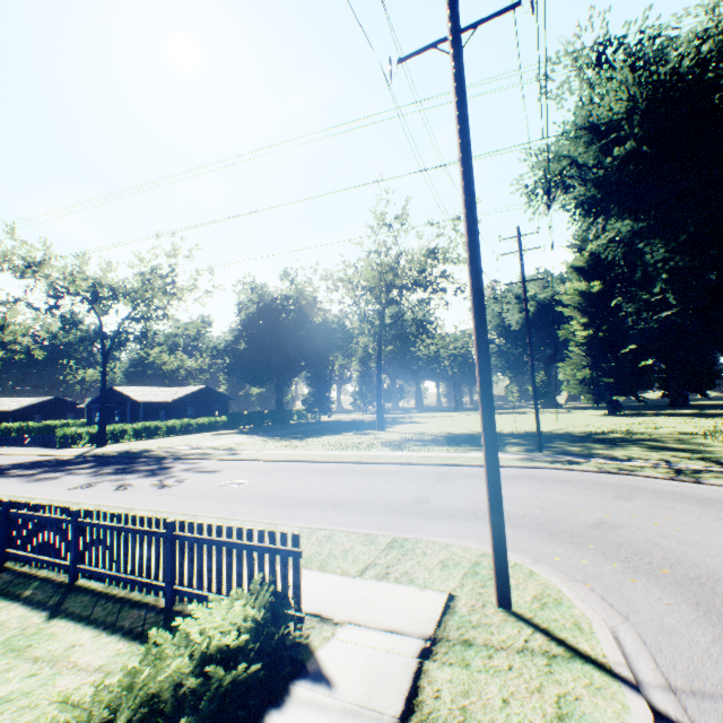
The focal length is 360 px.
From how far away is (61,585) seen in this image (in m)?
6.50

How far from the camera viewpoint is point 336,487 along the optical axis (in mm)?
13008

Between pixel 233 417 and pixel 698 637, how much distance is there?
5429cm

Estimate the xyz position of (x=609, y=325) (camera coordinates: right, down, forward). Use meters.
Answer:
(30.31, -4.35, 44.19)

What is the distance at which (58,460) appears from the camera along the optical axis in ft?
82.9

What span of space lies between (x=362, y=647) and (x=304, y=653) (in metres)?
0.68

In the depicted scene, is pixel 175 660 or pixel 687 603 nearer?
pixel 175 660

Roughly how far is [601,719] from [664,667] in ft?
4.40

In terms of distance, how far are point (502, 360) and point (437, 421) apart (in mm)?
38054

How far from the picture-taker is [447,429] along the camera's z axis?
34.1m

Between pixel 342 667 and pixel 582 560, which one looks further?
pixel 582 560

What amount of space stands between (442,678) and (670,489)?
10.7 metres

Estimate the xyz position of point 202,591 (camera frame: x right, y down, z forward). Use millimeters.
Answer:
(-2396, 3470, 5457)

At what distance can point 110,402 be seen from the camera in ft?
161

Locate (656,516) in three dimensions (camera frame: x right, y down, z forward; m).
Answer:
(6.88, 3.62, 8.42)

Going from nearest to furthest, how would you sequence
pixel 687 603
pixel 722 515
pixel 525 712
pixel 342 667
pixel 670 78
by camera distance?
pixel 525 712 → pixel 342 667 → pixel 687 603 → pixel 722 515 → pixel 670 78

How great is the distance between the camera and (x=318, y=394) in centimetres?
6494

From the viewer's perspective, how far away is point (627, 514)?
866 centimetres

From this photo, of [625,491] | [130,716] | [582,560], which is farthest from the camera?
[625,491]

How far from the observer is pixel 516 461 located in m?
15.8

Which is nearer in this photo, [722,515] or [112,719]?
[112,719]

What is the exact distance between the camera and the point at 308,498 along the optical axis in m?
11.6

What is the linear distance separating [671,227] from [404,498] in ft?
109
